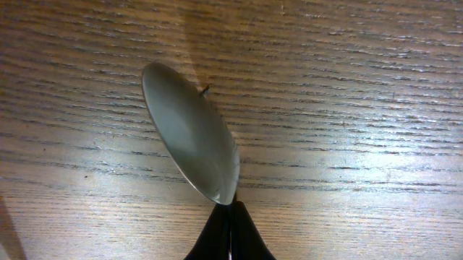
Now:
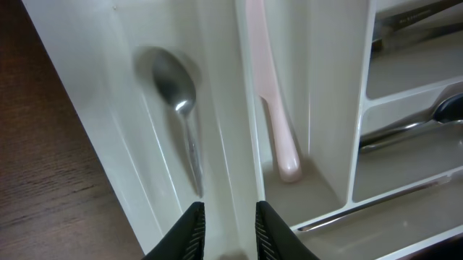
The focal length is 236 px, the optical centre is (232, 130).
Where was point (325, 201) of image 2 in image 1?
out of view
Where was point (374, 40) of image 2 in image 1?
out of view
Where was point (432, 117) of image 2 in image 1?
out of view
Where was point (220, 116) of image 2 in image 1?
out of view
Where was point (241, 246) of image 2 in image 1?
out of view
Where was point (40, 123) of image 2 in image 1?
out of view
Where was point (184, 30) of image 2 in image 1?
out of view
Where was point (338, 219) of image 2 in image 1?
out of view
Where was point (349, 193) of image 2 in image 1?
out of view
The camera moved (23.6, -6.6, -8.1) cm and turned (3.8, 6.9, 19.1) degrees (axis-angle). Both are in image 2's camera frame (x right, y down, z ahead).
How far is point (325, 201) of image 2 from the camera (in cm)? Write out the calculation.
Match in image 1: out of view, so can't triangulate
Estimated depth ~ 21.4 cm
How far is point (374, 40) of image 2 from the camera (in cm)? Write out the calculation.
Match in image 1: out of view, so can't triangulate
Estimated depth ~ 19.2 cm
